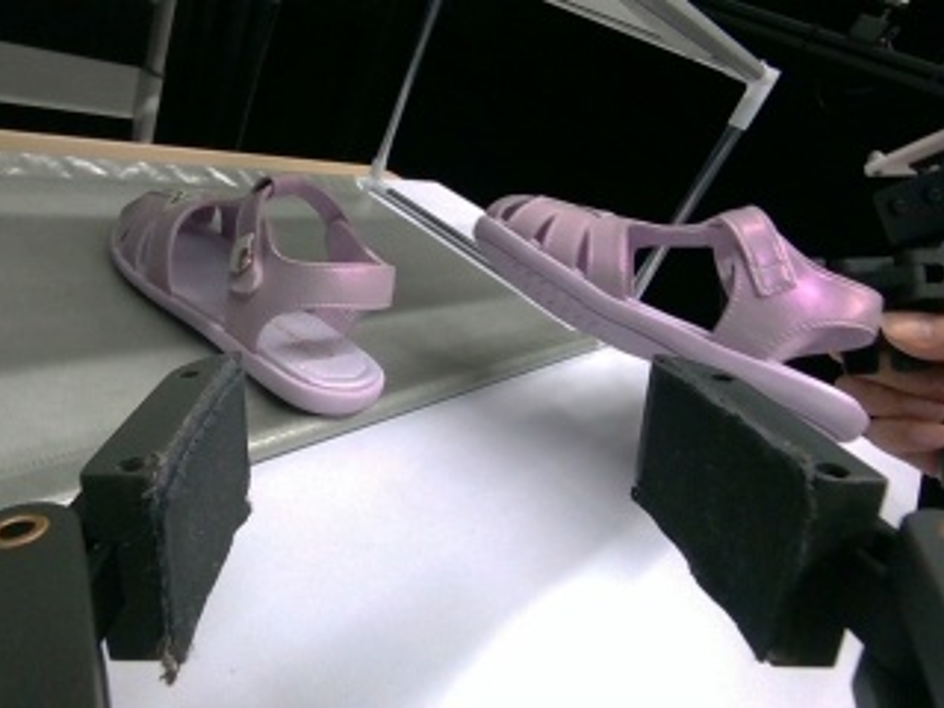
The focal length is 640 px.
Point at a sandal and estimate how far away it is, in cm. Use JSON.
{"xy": [272, 305], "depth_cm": 24.8}
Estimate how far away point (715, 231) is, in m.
0.264
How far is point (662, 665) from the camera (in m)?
0.220
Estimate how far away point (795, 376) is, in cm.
24.4
